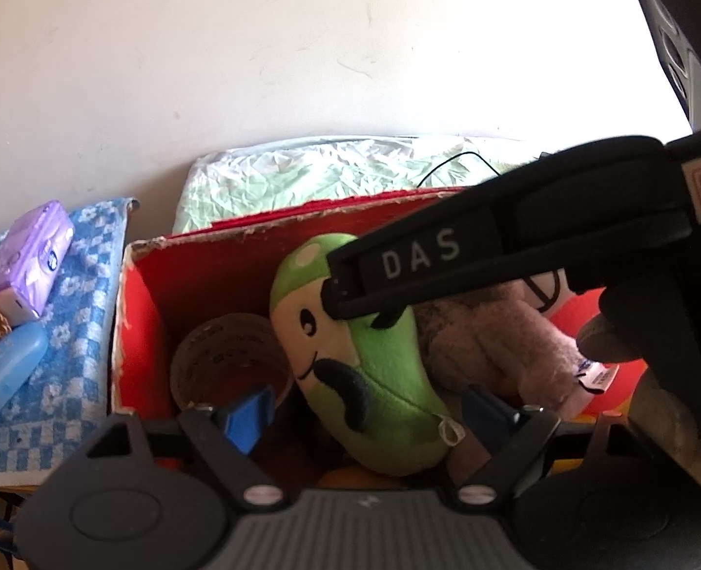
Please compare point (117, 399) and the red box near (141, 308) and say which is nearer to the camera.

Point (117, 399).

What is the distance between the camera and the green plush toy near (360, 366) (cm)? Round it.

Roughly 15 cm.

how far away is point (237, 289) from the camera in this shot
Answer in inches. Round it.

Roughly 8 in.

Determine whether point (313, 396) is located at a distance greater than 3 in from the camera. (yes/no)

Yes.

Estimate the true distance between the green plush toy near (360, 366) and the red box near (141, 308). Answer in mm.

Roughly 116 mm.

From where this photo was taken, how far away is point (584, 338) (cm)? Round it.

Roughly 10 cm.

